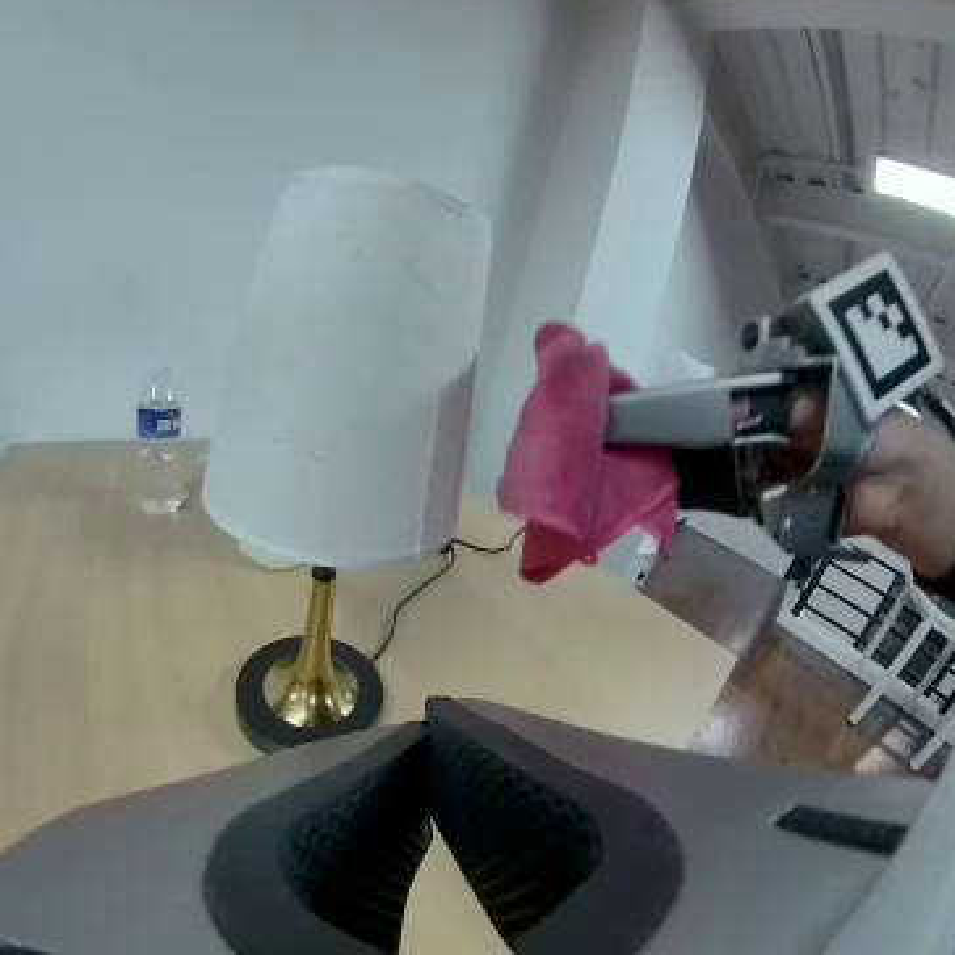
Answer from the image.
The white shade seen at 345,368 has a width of 11 centimetres.
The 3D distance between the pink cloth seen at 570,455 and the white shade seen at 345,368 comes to 10 centimetres.
